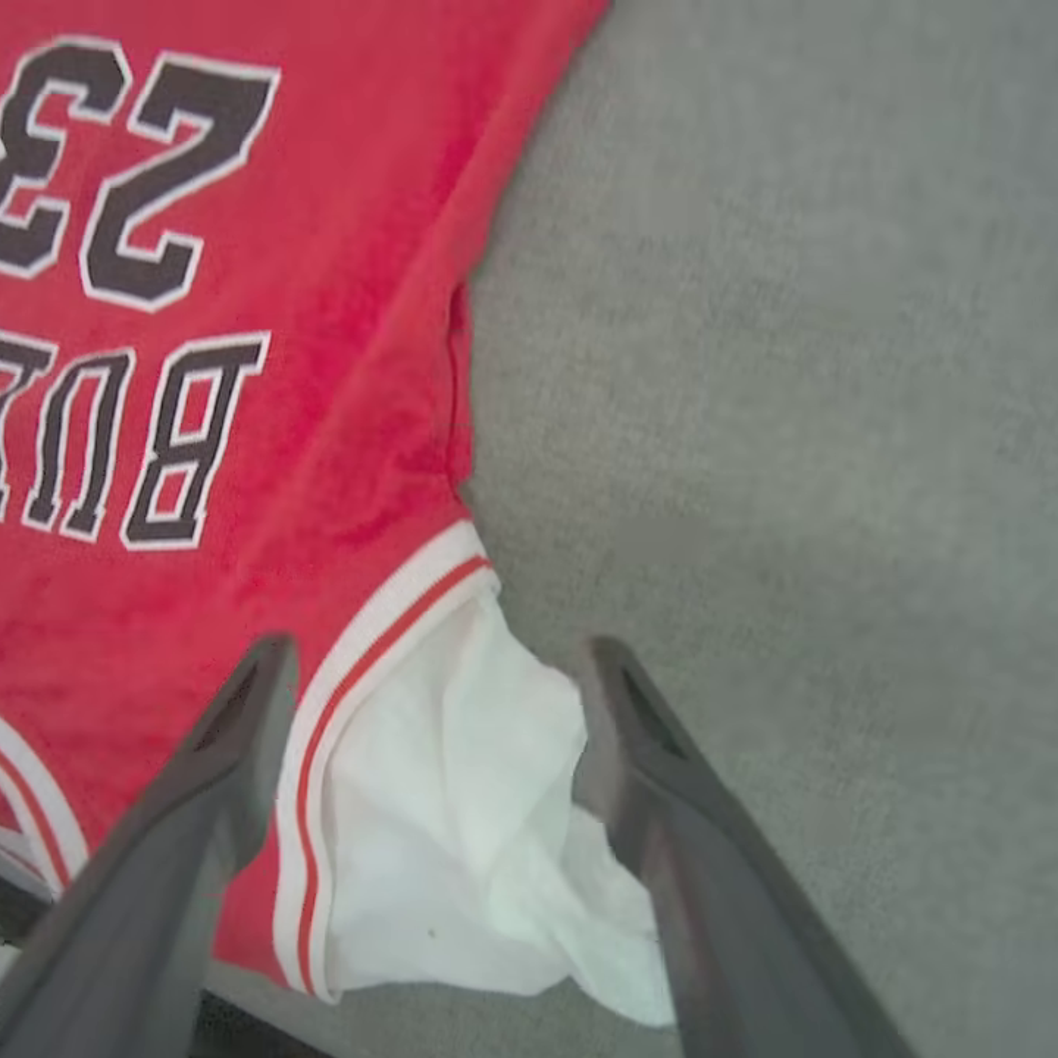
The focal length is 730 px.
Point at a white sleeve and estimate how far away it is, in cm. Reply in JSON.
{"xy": [490, 901], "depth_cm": 17.2}
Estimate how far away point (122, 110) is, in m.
0.23
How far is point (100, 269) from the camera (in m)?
0.22
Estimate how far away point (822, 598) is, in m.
0.18
